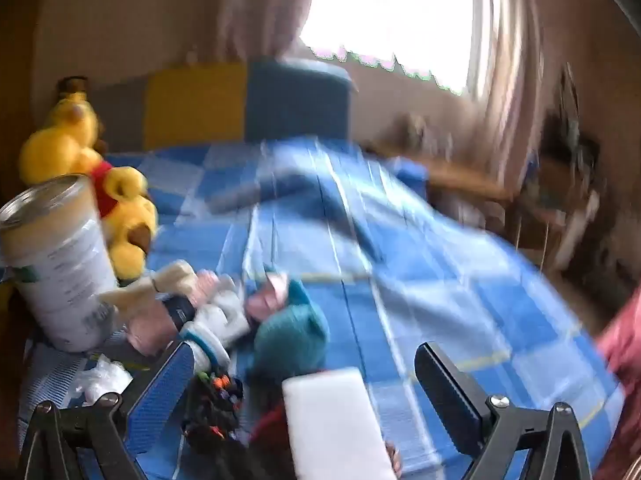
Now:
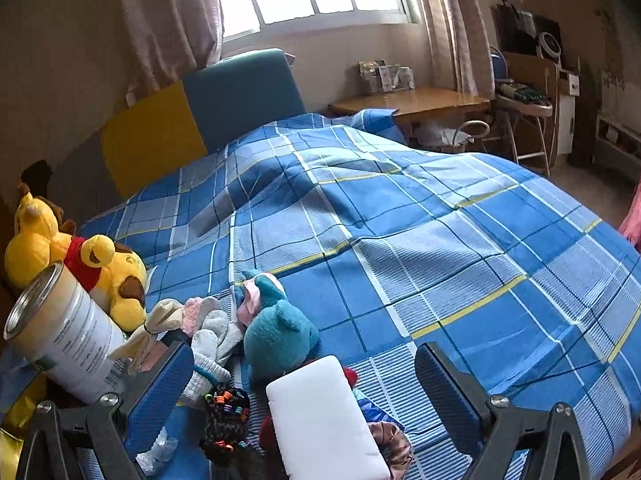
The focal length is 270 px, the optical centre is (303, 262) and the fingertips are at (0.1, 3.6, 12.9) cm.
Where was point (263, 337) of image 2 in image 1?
[288, 332]
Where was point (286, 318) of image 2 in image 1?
[318, 323]
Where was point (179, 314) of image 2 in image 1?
[192, 281]
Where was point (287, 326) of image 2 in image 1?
[316, 331]
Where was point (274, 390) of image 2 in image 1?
[293, 387]
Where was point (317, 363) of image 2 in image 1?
[338, 371]
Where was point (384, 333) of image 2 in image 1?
[385, 365]
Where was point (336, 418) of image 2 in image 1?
[354, 427]
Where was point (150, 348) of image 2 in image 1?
[148, 307]
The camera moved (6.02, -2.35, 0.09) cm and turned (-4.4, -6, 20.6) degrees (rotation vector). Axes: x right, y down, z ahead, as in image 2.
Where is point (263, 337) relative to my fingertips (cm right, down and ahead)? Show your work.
In image 1: (288, 332)
Lens distortion: small
With the camera's turn undone = (288, 332) rotated by (4.4, 6, -20.6) degrees = (337, 307)
Parallax in x = 337 − 263 = 74 px
Pixels from centre = 337 − 303 = 34 px
Depth = (focal length × move right − pixels from centre × move ahead) / parallax = (270 × 6.02 − 34 × 0.09) / 74 = (1625.4 − 3.06) / 74 = 1622.34 / 74 = 21.9 cm
Right of the camera ≈ -3.3 cm
Down from the camera ≈ 6.3 cm
Offset = (right, down, depth) − fingertips = (-3.3, 6.3, 21.9) − (0.1, 3.6, 12.9) = (-3.4, 2.7, 9.0) cm
Would closing now pinch that exact spot? no
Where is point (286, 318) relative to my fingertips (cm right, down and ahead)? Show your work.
In image 1: (318, 323)
Lens distortion: small
With the camera's turn undone = (318, 323) rotated by (4.4, 6, -20.6) degrees = (363, 289)
Parallax in x = 363 − 286 = 77 px
Pixels from centre = 363 − 303 = 60 px
Depth = (focal length × move right − pixels from centre × move ahead) / parallax = (270 × 6.02 − 60 × 0.09) / 77 = (1625.4 − 5.4) / 77 = 1620 / 77 = 21.0 cm
Right of the camera = (x − centre x) × depth / focal length = (286 − 303) × 21.0 / 270 = -1.3 cm
Down from the camera = (y − centre y) × depth / focal length = (318 − 262) × 21.0 / 270 = 4.4 cm
Offset = (right, down, depth) − fingertips = (-1.3, 4.4, 21.0) − (0.1, 3.6, 12.9) = (-1.4, 0.8, 8.1) cm
Would closing now pinch that exact spot? no
